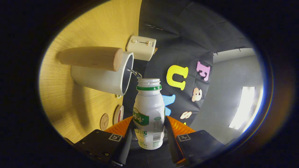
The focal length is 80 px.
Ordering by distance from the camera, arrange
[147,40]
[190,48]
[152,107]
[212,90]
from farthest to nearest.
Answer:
1. [212,90]
2. [190,48]
3. [147,40]
4. [152,107]

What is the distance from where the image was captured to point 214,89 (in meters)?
1.318

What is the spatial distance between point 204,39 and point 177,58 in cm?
98.9

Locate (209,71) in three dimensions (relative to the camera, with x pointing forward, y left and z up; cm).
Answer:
(123.8, -120.9, 37.7)

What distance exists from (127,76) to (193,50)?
4.750 feet

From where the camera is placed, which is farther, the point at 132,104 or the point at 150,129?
the point at 132,104

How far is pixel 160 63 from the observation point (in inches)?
38.47

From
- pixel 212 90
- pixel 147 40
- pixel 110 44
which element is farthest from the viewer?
pixel 212 90

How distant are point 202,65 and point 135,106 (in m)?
1.564

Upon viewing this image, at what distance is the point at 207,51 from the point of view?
45.95 inches

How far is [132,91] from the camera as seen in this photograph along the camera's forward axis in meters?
0.896

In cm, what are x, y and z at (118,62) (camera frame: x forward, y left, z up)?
(6.1, 2.9, 2.5)

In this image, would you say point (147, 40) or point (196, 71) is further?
point (196, 71)

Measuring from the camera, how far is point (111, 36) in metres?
0.189

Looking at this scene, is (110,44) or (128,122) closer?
(128,122)

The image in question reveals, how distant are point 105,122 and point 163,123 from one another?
289 millimetres

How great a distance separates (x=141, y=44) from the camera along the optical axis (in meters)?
0.463

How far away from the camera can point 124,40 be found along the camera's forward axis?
35.6cm

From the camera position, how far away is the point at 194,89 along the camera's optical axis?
3.792ft

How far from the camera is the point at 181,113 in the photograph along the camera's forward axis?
112.3 cm

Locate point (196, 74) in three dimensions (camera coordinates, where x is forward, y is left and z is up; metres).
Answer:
(1.161, -0.798, 0.265)

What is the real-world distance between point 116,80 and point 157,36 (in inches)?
47.91

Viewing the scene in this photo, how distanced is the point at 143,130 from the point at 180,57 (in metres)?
1.212
